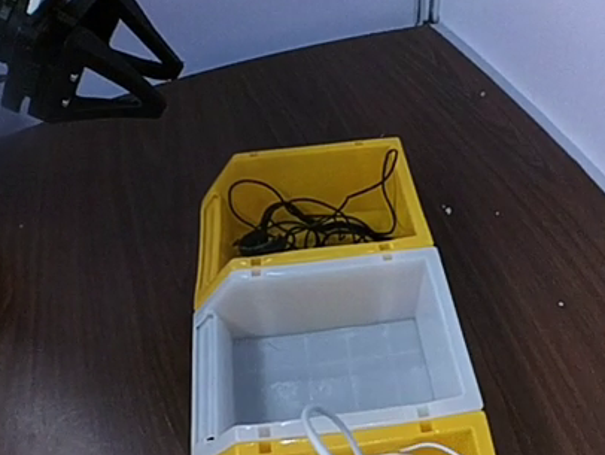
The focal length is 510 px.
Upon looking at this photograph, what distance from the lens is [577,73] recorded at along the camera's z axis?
1.628 feet

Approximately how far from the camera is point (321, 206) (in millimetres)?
455

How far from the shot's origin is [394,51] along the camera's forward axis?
67.1cm

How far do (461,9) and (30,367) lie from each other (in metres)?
0.721

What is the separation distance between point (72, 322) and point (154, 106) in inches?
8.77

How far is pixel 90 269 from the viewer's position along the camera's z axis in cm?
45.5

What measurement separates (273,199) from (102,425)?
0.239 m

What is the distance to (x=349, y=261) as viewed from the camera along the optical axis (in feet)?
1.109

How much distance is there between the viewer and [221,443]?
274 millimetres

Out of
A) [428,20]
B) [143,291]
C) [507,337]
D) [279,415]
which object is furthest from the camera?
[428,20]

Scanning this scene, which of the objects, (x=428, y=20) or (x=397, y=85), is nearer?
(x=397, y=85)

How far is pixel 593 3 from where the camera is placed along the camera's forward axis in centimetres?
43.4

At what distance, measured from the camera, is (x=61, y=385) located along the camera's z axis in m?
0.374

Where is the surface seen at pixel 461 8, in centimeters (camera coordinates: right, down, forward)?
(23.4, -33.3, 69.0)

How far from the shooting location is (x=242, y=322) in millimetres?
372

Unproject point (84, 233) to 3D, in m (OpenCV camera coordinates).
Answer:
(-0.224, 0.005, 0.486)

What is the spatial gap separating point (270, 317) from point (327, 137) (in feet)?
0.828

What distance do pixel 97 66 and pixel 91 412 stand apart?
25.6 cm

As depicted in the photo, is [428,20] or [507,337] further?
[428,20]

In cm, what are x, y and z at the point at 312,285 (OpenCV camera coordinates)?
(0.7, 3.9, 34.3)

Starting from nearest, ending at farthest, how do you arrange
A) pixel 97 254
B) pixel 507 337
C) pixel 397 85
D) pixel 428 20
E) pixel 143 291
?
pixel 507 337 < pixel 143 291 < pixel 97 254 < pixel 397 85 < pixel 428 20

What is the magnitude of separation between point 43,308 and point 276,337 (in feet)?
0.738

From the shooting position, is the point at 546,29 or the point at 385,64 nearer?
the point at 546,29
